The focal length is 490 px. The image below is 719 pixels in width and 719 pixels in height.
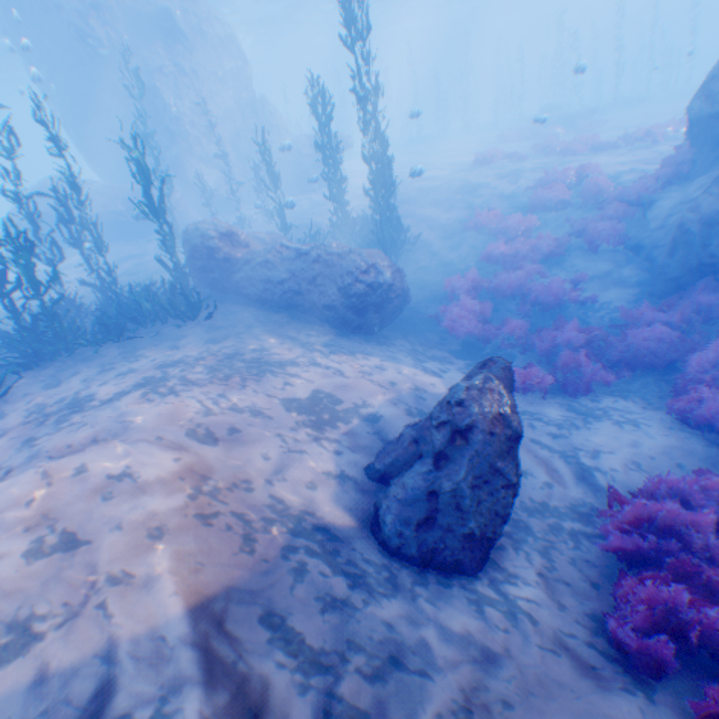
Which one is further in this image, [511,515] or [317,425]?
[317,425]

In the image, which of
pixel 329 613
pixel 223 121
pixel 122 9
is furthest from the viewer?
pixel 223 121

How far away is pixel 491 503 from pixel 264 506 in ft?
7.82

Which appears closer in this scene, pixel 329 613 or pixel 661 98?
pixel 329 613

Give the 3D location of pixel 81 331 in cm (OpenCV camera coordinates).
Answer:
(-687, -69, 1158)

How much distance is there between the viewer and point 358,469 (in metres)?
6.53

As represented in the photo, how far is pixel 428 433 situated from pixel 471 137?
4324cm

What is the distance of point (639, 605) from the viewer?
4307 millimetres

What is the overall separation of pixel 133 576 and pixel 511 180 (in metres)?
21.4

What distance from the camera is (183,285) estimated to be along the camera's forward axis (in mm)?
12892

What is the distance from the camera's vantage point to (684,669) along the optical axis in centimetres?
433

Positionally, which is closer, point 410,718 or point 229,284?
point 410,718

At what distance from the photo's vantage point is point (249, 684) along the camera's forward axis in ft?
10.3

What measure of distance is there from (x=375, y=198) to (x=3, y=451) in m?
12.3

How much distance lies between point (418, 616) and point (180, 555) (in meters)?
2.10

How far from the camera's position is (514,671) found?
12.8 feet

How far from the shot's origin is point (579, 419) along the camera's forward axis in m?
9.02

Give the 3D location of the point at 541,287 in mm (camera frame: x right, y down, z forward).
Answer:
(4835, -1936, 13445)

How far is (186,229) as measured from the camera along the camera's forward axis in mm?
13558

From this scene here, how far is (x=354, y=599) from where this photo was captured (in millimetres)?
4175

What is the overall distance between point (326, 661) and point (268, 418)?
4.04m

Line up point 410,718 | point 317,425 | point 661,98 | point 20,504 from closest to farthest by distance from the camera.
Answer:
point 410,718, point 20,504, point 317,425, point 661,98

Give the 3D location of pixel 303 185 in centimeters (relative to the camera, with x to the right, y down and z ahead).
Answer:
(-350, -1068, 2978)
